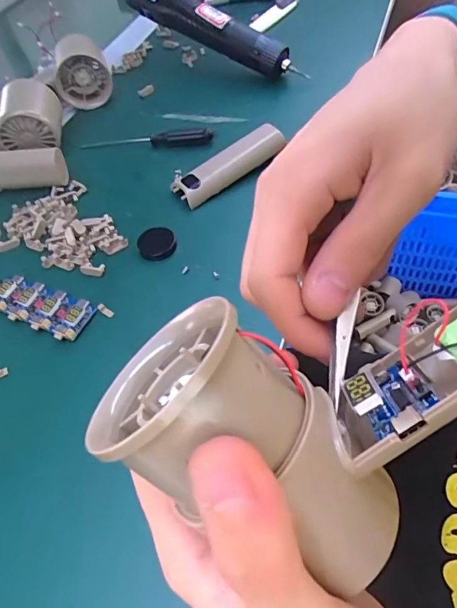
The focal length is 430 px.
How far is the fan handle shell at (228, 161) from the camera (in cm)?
37.0
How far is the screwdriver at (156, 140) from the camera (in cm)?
42.1
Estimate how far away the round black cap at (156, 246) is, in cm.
33.5
